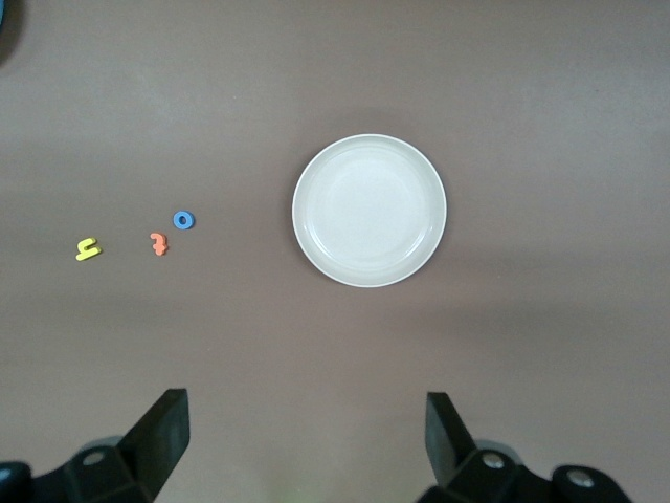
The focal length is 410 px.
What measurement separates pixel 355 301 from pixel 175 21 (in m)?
0.431

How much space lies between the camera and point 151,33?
505 mm

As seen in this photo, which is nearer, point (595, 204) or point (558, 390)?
point (595, 204)

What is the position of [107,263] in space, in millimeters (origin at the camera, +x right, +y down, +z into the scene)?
(-326, 15, 569)

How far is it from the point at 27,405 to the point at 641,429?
0.943 m

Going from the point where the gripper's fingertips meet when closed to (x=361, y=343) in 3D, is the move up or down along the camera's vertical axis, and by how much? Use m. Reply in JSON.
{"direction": "down", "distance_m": 0.071}

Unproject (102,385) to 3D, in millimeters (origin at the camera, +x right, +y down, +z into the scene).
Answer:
(-359, 201, 612)

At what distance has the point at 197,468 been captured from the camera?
2.105 ft

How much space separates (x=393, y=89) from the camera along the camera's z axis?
515 mm

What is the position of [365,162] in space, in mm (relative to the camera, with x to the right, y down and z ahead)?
(37, -118, 530)

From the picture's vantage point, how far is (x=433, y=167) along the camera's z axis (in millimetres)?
536

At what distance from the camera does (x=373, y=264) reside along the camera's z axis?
558 mm

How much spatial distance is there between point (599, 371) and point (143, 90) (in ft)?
2.459

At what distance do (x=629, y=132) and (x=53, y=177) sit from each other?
30.20 inches

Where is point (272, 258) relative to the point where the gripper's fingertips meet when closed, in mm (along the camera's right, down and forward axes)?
(-80, -53, 401)

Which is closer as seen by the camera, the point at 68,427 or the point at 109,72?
the point at 109,72

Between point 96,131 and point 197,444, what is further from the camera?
point 197,444

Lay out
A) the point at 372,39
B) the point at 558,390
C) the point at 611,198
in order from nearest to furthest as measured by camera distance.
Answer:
the point at 372,39, the point at 611,198, the point at 558,390

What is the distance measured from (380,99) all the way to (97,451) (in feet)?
1.619

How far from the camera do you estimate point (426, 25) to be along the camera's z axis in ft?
1.637

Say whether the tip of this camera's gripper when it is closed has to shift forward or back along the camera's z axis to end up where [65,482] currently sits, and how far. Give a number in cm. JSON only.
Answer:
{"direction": "back", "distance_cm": 6.6}

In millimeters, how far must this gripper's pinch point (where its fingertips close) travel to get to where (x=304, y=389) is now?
469

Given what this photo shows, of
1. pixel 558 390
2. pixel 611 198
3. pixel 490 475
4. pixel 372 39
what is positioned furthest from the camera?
pixel 558 390

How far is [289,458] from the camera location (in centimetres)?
63.4

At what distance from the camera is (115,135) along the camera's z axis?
0.531 meters

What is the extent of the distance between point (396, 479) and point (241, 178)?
1.705 feet

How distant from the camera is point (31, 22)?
506 mm
